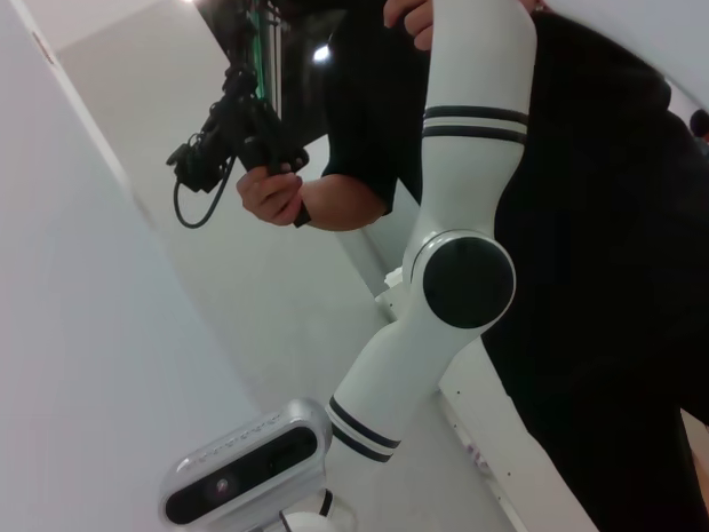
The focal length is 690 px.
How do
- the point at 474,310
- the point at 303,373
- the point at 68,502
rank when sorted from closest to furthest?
the point at 474,310, the point at 68,502, the point at 303,373

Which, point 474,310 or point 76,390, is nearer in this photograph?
point 474,310

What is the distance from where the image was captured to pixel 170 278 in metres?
0.771

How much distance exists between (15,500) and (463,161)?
57.6 cm

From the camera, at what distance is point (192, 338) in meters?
0.759

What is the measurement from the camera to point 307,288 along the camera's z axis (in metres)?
1.946

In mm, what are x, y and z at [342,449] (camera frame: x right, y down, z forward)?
(-8, 115, 436)

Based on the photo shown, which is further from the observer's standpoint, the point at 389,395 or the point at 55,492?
the point at 55,492

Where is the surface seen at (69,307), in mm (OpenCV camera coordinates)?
(-304, 44, 744)

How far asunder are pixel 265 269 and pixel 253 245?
0.079m

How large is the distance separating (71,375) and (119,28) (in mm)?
1623

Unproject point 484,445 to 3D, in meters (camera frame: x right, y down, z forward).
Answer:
(0.348, 0.484, 1.883)

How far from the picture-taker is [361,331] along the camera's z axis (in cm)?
195.0

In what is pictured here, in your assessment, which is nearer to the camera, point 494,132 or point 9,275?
point 494,132

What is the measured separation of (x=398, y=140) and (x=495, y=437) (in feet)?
3.649

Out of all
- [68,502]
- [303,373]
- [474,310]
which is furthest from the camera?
[303,373]

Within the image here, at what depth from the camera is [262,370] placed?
6.086 feet

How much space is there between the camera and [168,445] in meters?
0.730

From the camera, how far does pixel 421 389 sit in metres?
0.432

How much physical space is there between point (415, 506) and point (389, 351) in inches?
63.21

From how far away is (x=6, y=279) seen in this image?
2.423 feet

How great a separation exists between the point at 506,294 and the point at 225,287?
157.1cm

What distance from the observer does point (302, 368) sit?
1.877 m
